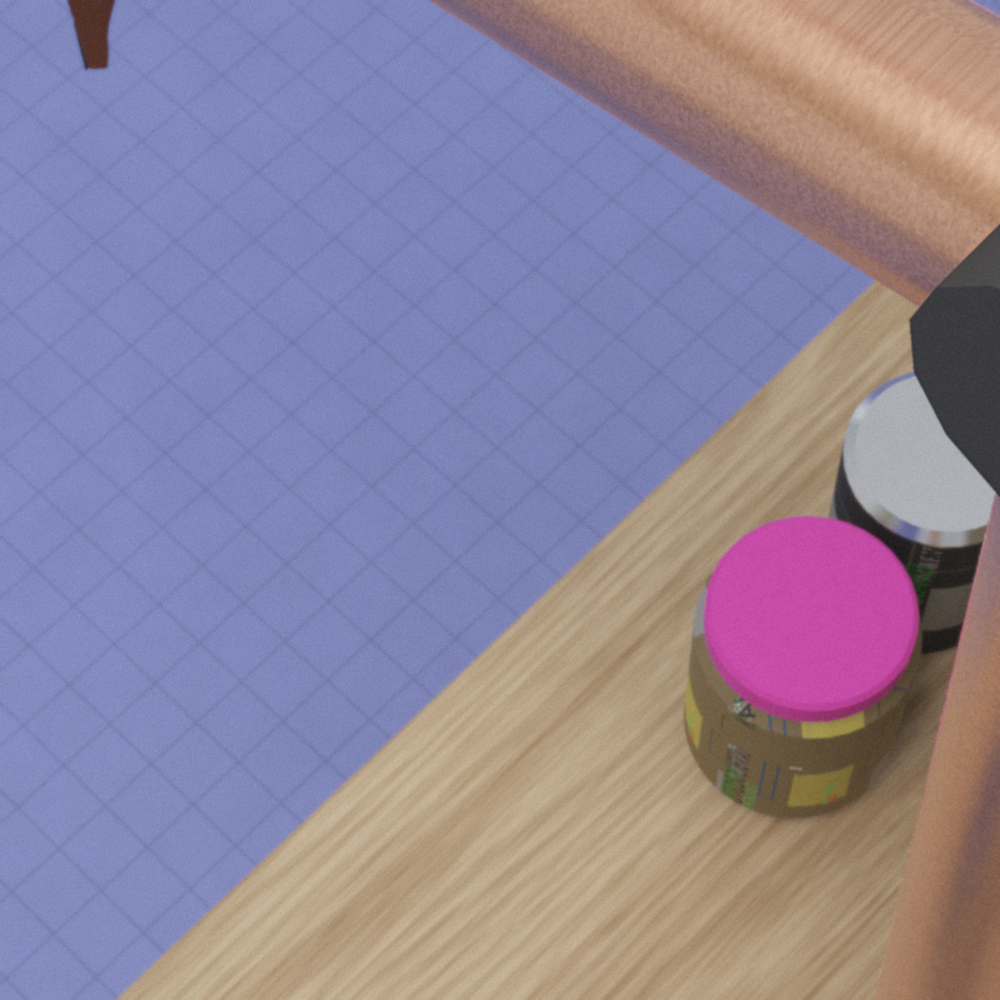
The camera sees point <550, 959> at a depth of forty-two inches.
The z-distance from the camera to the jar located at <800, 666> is thirty-nine inches.
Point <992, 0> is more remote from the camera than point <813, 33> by sixty-five inches.
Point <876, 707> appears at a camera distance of thirty-nine inches.
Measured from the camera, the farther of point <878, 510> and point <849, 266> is point <849, 266>.
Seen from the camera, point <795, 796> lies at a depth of forty-one inches.
